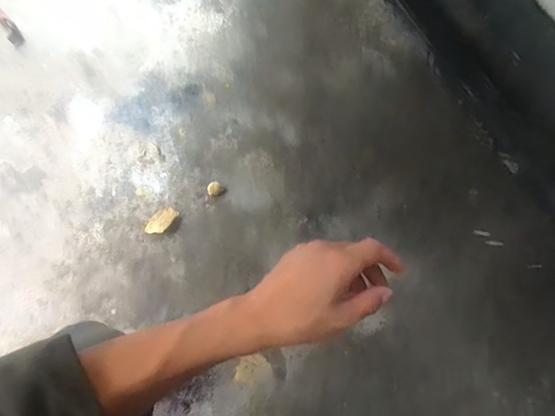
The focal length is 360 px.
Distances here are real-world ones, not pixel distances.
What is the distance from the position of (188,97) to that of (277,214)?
31.3 cm

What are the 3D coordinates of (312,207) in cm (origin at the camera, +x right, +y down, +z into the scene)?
(6.8, -0.1, 72.5)

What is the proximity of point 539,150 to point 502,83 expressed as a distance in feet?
0.274

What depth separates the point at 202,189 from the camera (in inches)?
27.79

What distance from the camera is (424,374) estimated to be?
0.663m

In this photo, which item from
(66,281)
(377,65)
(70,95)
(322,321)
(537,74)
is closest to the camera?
(322,321)

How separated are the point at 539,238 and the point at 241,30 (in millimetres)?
724

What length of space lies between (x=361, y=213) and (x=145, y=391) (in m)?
0.560

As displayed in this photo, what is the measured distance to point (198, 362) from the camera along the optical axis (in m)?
0.262

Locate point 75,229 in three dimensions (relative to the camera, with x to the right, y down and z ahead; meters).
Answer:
(-0.386, 0.041, 0.655)

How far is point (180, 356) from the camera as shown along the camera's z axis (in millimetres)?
259

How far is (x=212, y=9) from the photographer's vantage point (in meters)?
0.796

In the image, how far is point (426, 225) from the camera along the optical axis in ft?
2.404

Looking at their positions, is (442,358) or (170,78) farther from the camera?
(170,78)

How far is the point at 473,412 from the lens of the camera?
2.150 ft

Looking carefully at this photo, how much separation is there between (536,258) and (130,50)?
0.889m

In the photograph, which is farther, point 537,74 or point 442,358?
point 442,358

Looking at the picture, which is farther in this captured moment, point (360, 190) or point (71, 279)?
point (360, 190)

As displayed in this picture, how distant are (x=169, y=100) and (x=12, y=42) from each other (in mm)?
381

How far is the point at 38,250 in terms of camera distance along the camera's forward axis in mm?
640

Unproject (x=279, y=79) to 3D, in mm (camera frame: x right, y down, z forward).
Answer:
(3, -275, 776)

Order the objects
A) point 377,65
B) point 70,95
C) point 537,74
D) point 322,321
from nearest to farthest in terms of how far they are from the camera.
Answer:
point 322,321 → point 537,74 → point 70,95 → point 377,65

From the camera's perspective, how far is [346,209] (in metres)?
0.732
